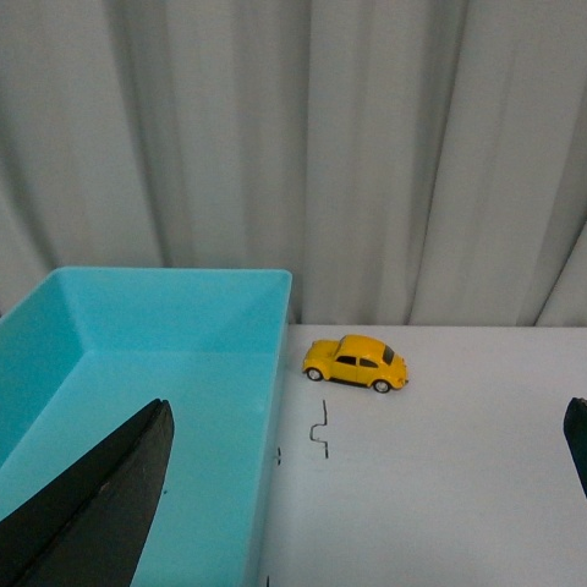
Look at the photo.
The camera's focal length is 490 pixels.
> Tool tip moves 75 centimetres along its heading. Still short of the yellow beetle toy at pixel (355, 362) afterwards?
No.
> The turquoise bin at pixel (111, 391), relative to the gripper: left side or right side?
Left.
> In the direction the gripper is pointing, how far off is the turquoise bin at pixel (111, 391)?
29.5 centimetres.
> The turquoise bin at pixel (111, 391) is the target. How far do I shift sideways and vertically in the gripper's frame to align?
Left by 21.2 centimetres / down by 25.0 centimetres.
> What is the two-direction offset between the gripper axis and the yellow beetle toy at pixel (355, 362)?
Right by 2.8 centimetres / down by 22.0 centimetres.
